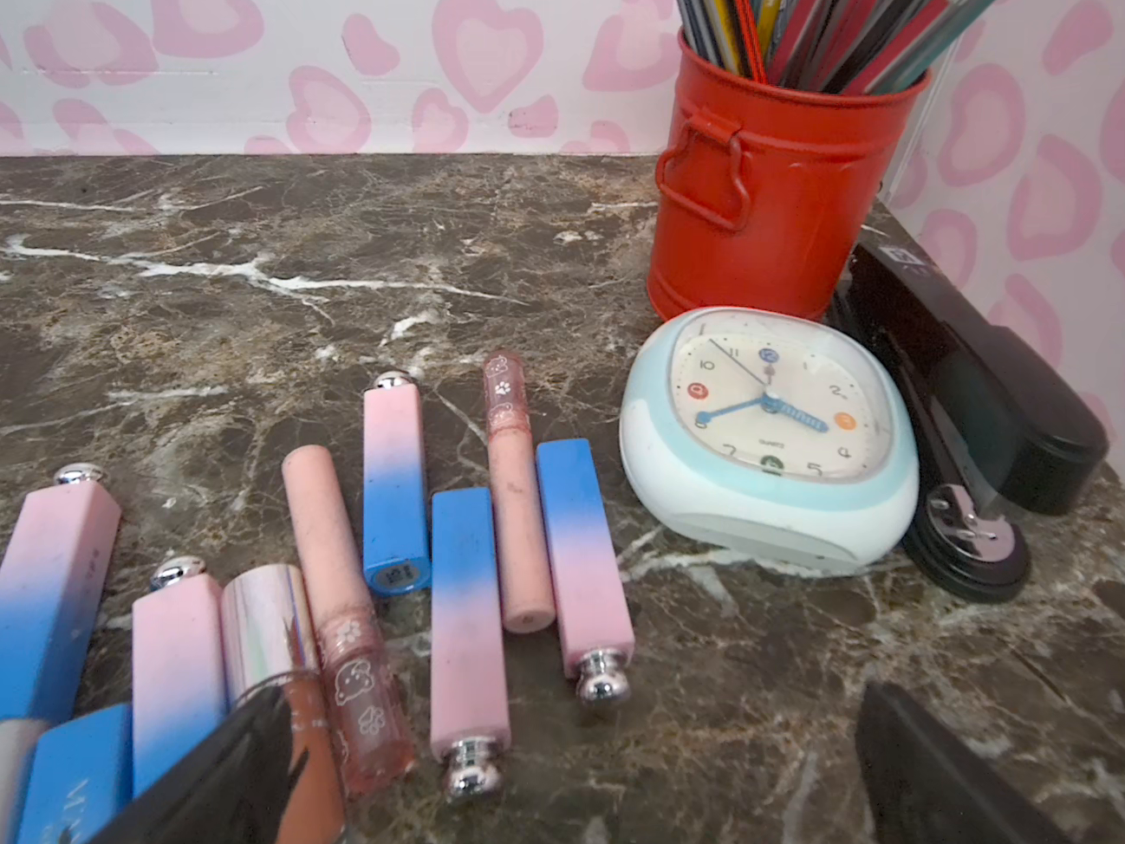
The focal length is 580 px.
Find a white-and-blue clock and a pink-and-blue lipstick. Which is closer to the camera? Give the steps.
White-and-blue clock: at (770, 438), depth ≈ 19.8 cm
Pink-and-blue lipstick: at (464, 618), depth ≈ 16.8 cm
Depths: 16.8 < 19.8
Closer: pink-and-blue lipstick
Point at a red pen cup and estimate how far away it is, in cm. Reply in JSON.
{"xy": [767, 205], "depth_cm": 22.5}
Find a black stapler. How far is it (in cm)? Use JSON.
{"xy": [984, 402], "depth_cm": 19.0}
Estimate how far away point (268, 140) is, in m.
0.42
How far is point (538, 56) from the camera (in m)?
0.41
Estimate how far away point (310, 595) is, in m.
0.18
